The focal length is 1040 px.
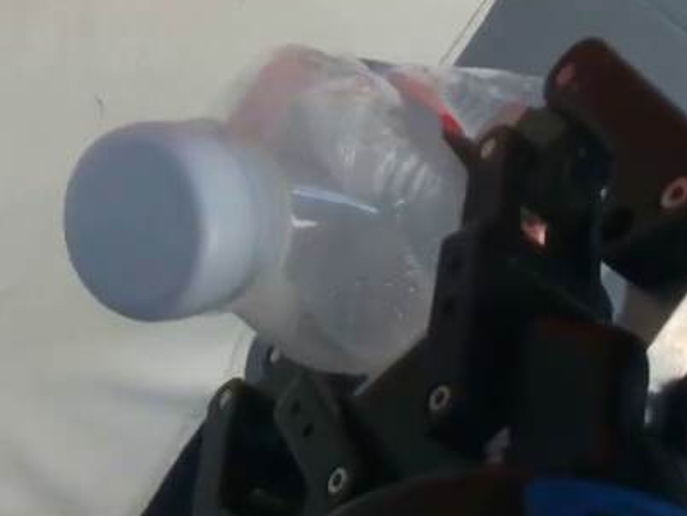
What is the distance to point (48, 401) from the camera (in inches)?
27.30

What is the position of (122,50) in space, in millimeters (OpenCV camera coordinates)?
(-107, -100, 509)

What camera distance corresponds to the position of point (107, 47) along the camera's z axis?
1.643 ft

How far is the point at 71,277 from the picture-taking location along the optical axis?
0.611 metres

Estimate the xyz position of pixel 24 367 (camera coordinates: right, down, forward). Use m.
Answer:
(-0.201, 0.069, 0.647)

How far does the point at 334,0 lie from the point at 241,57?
2.46 inches

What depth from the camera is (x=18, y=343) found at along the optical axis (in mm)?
622

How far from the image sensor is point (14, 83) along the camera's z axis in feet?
1.568

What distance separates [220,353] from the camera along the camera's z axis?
0.805 meters

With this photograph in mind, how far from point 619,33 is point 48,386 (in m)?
0.851

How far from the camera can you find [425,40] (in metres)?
0.680

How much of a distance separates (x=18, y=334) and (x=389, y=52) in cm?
28.6

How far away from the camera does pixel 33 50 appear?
0.472 m

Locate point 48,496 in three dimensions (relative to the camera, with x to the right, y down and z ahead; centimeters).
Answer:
(-22.9, 18.5, 79.1)

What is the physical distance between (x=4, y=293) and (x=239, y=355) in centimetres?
27.7

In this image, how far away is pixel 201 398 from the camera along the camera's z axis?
837 mm
